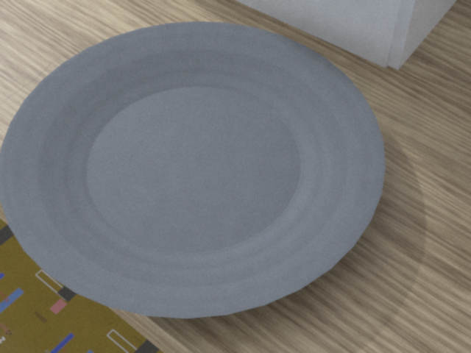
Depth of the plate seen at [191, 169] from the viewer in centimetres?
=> Somewhere near 44.7 cm.
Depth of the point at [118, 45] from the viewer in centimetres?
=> Somewhere near 49.9 cm.
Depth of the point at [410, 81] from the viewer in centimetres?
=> Somewhere near 50.3 cm.
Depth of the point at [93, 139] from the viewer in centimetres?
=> Somewhere near 46.3 cm.
